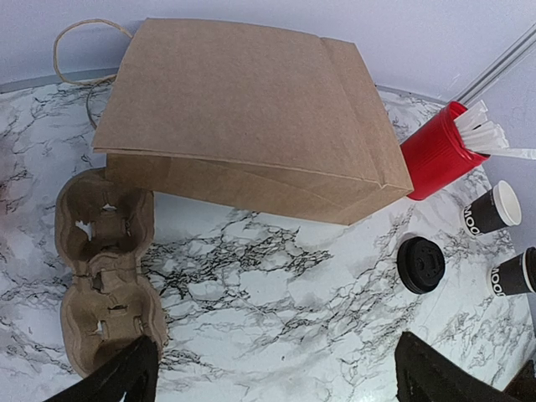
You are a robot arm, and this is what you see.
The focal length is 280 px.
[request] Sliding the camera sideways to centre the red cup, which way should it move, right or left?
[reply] right
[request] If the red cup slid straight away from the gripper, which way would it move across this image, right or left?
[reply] right
